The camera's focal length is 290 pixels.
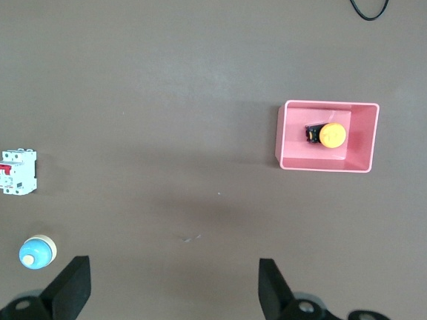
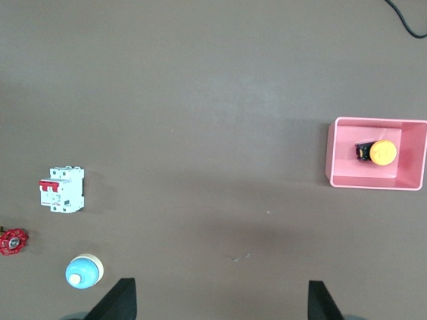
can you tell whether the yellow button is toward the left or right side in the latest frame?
right
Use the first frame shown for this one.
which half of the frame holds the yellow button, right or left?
right
